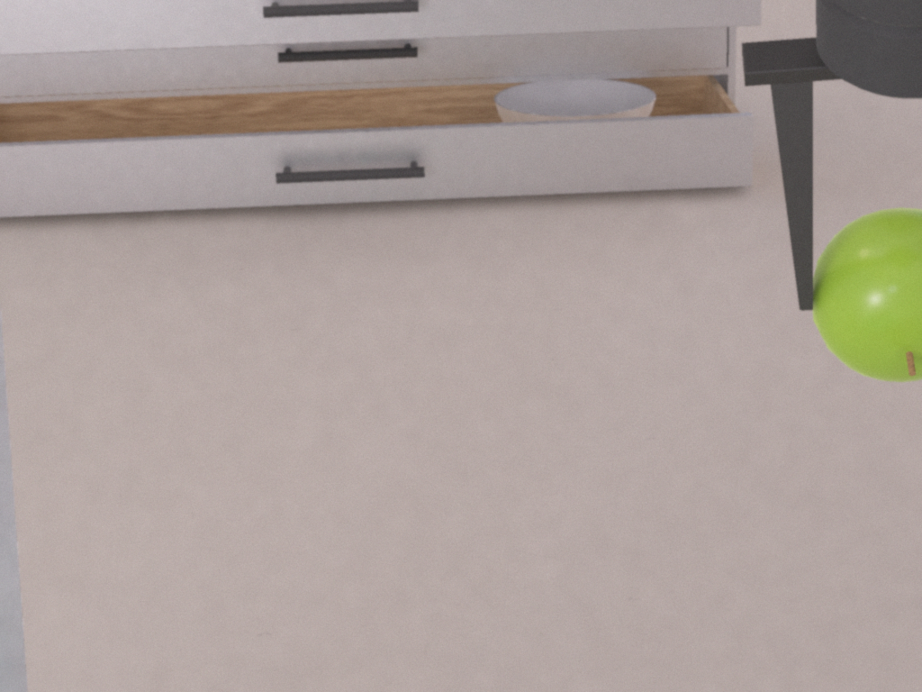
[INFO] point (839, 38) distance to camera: 2.1 ft
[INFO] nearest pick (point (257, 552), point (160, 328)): point (257, 552)
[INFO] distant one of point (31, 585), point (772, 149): point (772, 149)
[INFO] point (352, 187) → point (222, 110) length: 1.0 ft
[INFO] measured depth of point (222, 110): 7.4 ft
